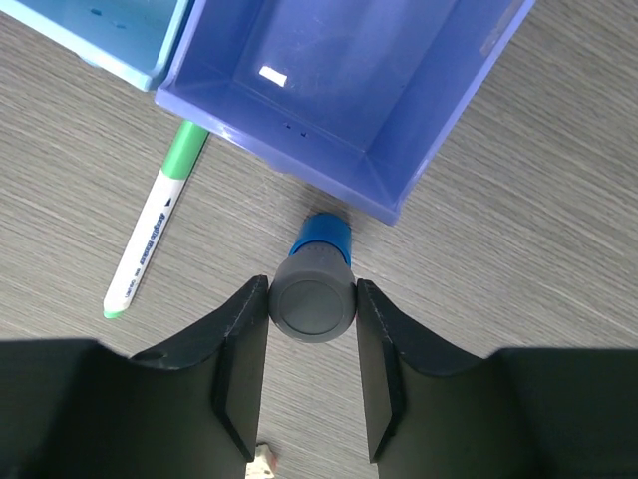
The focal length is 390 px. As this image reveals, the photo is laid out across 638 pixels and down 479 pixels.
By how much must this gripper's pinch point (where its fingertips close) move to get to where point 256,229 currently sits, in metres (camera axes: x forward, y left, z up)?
(0.050, 0.030, 0.023)

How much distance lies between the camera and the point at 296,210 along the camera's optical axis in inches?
7.65

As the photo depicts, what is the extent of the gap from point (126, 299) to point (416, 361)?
0.19 meters

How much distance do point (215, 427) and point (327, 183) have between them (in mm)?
68

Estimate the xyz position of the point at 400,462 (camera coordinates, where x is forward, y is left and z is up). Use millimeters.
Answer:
(77, -16, -44)

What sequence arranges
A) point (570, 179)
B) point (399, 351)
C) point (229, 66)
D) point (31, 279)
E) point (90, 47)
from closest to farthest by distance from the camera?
point (399, 351) → point (90, 47) → point (229, 66) → point (570, 179) → point (31, 279)

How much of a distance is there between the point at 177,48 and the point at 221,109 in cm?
1.9

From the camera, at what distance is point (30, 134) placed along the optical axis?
187 mm

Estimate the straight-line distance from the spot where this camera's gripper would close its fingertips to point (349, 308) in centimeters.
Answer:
1.8

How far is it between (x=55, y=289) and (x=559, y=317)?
0.923 feet

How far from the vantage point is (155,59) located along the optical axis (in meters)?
0.12

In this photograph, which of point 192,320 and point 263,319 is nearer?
point 263,319

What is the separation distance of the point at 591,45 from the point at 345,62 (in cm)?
10.2

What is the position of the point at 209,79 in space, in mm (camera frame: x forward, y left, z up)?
(134, 38, 55)

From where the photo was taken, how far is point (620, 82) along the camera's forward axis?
165mm

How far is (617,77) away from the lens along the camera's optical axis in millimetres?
164

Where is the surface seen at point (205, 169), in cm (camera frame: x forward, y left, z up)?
(18.9, 5.6, 3.4)

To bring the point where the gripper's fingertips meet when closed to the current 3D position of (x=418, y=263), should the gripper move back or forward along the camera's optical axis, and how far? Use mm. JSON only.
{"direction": "forward", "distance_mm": 52}

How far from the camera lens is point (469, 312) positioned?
211 mm

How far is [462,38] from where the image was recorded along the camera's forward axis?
125mm

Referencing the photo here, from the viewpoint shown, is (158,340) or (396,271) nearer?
(396,271)

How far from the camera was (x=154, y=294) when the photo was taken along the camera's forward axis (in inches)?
8.58

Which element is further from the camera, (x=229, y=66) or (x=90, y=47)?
(x=229, y=66)

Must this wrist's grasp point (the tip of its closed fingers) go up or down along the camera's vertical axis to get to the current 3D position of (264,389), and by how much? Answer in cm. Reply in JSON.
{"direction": "down", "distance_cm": 7.5}

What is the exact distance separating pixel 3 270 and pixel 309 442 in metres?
0.21

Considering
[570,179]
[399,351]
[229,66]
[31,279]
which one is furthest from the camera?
[31,279]

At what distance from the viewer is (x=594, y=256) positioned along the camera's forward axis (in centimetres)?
19.5
